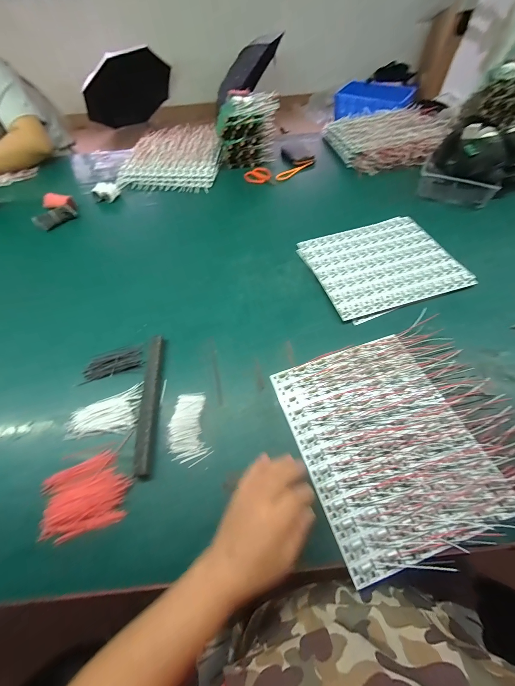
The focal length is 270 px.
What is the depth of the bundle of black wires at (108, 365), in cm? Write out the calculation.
Edge pixels: (82, 373), (143, 355)
Actual size ~ 11.5 cm
Size in pixels = sqrt((143 - 82)**2 + (373 - 355)**2) = 64 px
Depth = focal length * actual size / size in pixels = 270 * 11.5 / 64 = 48.5 cm
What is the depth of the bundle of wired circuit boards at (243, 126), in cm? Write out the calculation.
Edge pixels: (251, 93), (251, 169)
Actual size ~ 23.1 cm
Size in pixels = 169 - 93 = 76 px
Depth = focal length * actual size / size in pixels = 270 * 23.1 / 76 = 82.1 cm
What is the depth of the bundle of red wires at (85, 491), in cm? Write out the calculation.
Edge pixels: (40, 521), (132, 480)
Actual size ~ 14.1 cm
Size in pixels = sqrt((132 - 40)**2 + (521 - 480)**2) = 101 px
Depth = focal length * actual size / size in pixels = 270 * 14.1 / 101 = 37.7 cm
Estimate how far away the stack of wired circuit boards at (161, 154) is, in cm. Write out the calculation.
Edge pixels: (119, 170), (218, 170)
Actual size ~ 34.0 cm
Size in pixels = 218 - 119 = 99 px
Depth = focal length * actual size / size in pixels = 270 * 34.0 / 99 = 92.7 cm
